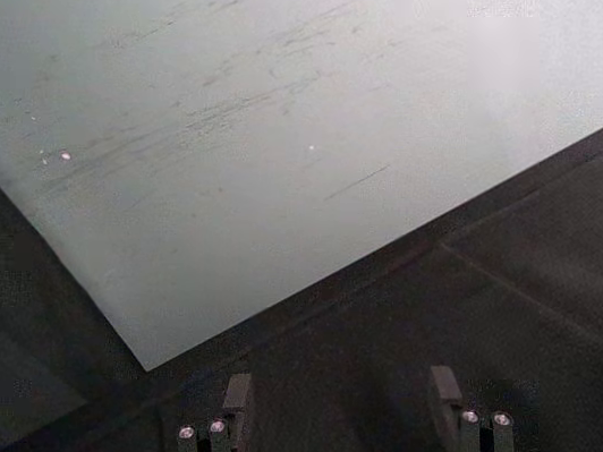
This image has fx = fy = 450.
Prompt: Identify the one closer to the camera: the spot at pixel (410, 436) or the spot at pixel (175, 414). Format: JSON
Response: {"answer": "spot at pixel (410, 436)"}

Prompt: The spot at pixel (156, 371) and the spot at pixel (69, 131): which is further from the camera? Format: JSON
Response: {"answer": "spot at pixel (69, 131)"}

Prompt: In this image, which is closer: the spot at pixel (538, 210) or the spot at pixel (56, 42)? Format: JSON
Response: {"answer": "spot at pixel (538, 210)"}

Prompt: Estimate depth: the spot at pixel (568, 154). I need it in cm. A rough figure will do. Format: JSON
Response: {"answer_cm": 46}

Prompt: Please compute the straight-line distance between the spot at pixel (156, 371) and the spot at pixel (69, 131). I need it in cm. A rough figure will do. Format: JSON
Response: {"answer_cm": 37}

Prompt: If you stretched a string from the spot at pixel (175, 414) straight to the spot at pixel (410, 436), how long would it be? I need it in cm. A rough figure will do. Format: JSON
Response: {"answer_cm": 20}

